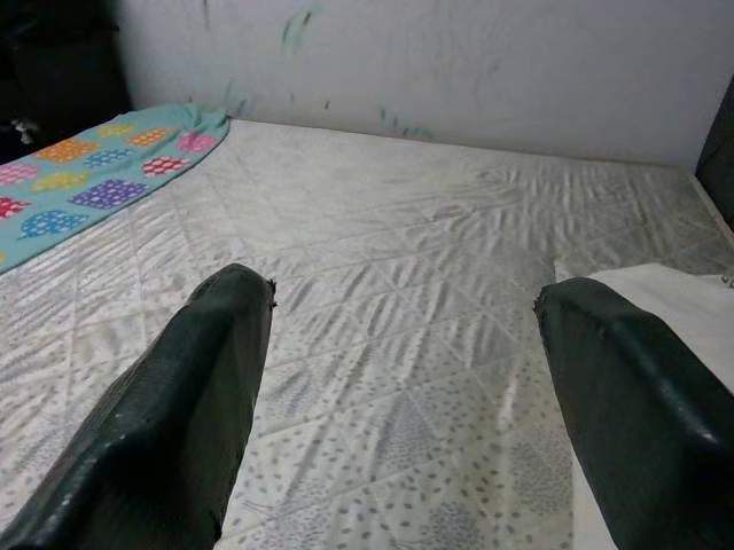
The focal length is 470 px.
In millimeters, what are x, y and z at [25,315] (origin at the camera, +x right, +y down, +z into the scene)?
(-513, 68, 693)

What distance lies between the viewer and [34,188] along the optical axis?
105.0cm

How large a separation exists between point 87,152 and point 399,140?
0.829m

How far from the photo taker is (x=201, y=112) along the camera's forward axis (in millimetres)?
1441

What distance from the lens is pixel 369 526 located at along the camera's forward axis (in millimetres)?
442

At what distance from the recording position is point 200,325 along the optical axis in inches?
2.76

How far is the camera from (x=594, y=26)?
41.47 inches

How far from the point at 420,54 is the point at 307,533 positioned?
1.148 metres

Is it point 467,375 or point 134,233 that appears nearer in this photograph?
point 467,375

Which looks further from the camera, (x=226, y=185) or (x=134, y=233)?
(x=226, y=185)

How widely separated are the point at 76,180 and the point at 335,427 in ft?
3.066

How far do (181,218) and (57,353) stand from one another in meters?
0.381

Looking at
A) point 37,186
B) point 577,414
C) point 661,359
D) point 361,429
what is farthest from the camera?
point 37,186

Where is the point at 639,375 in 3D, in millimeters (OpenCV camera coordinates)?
(39, 15, 67)

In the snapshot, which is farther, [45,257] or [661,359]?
[45,257]

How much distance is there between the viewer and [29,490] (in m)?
0.470

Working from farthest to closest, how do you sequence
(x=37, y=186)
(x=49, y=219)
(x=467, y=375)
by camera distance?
(x=37, y=186)
(x=49, y=219)
(x=467, y=375)

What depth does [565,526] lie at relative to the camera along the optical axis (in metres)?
0.450

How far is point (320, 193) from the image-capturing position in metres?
1.032

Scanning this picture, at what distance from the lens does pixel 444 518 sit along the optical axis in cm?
45.0

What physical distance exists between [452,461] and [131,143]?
118.6 cm

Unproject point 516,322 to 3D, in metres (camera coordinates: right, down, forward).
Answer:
(0.216, 0.077, 0.686)

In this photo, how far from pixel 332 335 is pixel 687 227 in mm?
725
